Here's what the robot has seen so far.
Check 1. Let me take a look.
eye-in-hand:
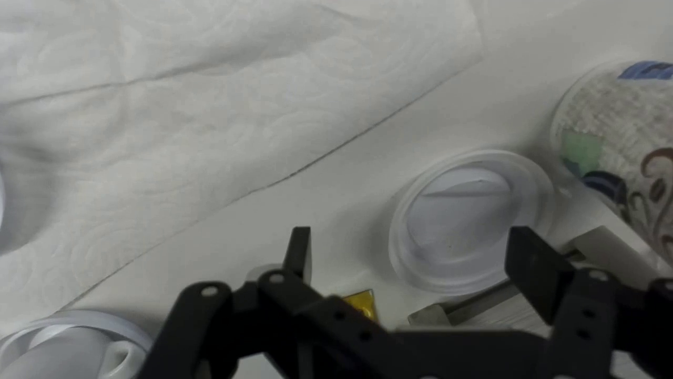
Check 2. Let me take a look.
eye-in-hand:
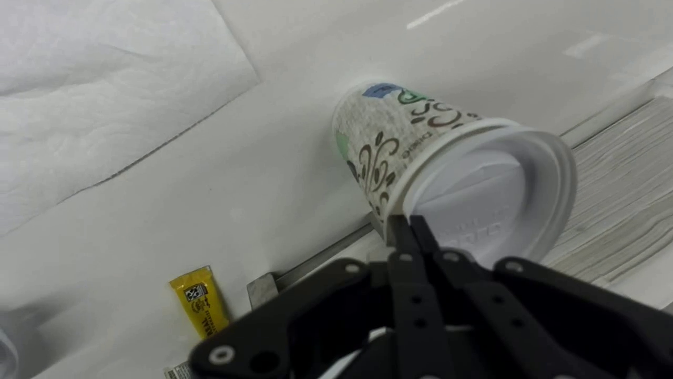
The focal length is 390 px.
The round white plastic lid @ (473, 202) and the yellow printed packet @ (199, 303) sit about 0.23 m from each other.
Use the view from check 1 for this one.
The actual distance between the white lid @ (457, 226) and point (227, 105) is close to 0.14 m.
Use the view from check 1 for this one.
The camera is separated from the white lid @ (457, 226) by 0.22 m.
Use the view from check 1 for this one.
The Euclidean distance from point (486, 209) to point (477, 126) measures 0.05 m.
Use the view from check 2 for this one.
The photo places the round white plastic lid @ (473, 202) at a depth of 0.18 m.
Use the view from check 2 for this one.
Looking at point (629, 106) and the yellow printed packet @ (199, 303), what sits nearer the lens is the yellow printed packet @ (199, 303).
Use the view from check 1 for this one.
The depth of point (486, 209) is 0.22 m.
